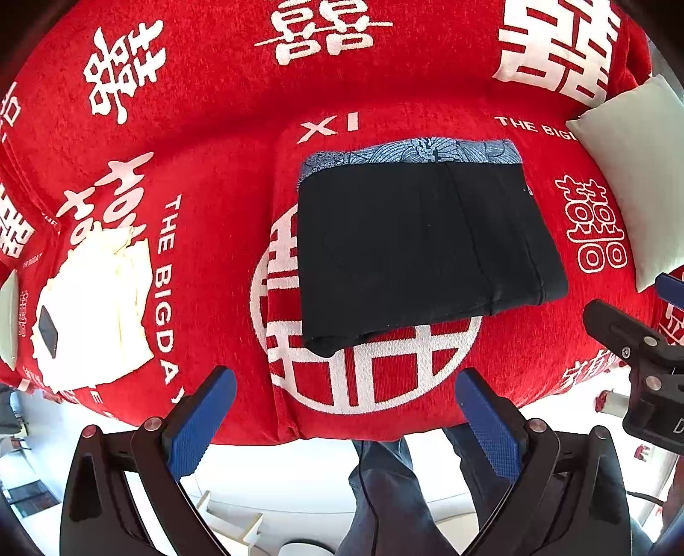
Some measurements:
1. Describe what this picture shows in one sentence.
A folded black garment with a blue patterned edge lies on a red sofa decorated with white characters, with a crumpled cream cloth to the left and gripper jaws in the foreground.
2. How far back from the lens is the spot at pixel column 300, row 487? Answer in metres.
0.715 m
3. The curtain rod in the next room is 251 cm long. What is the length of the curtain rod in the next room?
251 cm
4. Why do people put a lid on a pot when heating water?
A lid traps heat, so the water boils sooner.
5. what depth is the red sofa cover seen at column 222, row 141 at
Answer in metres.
0.379 m
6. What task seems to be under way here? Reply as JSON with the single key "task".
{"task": "folding clothes"}
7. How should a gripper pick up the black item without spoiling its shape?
Grip all layers gently and lift level.
